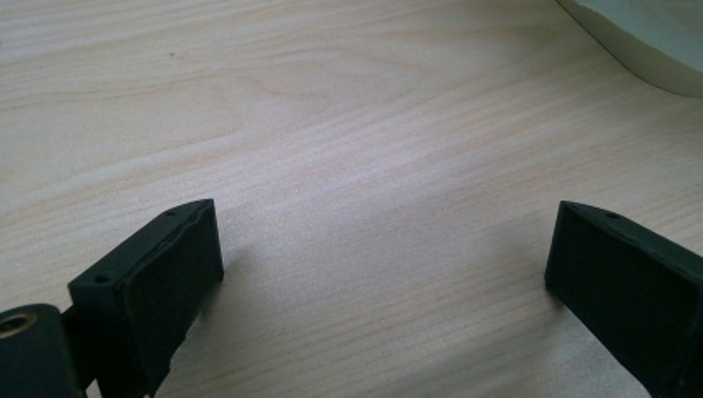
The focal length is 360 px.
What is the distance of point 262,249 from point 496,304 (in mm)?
66

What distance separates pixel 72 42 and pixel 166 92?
0.051 meters

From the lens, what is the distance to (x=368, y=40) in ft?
0.460

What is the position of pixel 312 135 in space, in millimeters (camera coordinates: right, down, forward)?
(-13, -21, 120)

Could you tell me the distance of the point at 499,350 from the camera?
0.299 ft

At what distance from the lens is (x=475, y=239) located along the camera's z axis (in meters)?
0.104

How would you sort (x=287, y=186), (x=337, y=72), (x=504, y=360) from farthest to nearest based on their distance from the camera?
(x=337, y=72) → (x=287, y=186) → (x=504, y=360)

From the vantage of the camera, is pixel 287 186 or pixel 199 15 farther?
pixel 199 15

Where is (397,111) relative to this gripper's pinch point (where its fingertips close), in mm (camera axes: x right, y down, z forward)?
(6, -38, 11)

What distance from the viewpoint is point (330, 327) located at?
0.094m

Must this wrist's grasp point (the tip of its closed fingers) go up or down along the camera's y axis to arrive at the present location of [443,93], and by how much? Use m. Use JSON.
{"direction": "up", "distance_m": 0.045}

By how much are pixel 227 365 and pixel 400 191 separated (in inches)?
2.65

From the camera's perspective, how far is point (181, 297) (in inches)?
2.84

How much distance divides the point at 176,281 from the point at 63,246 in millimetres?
60

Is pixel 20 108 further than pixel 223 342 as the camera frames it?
Yes

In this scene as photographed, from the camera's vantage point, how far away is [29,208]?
0.109m

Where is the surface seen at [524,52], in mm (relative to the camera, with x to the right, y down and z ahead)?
(67, -56, 137)

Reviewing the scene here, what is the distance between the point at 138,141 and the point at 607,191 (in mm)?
152

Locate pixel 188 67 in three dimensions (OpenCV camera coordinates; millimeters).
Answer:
(-61, -50, 135)

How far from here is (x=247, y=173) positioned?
0.375 feet

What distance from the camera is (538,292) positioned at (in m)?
0.097

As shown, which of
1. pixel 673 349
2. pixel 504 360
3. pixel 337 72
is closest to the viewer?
pixel 673 349

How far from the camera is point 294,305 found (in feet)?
0.316

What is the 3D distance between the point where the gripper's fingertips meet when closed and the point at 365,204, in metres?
0.009

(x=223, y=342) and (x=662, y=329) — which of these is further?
(x=223, y=342)

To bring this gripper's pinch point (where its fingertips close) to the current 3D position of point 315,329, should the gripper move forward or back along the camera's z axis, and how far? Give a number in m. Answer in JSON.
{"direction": "back", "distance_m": 0.020}

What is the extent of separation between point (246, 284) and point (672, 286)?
0.301 feet
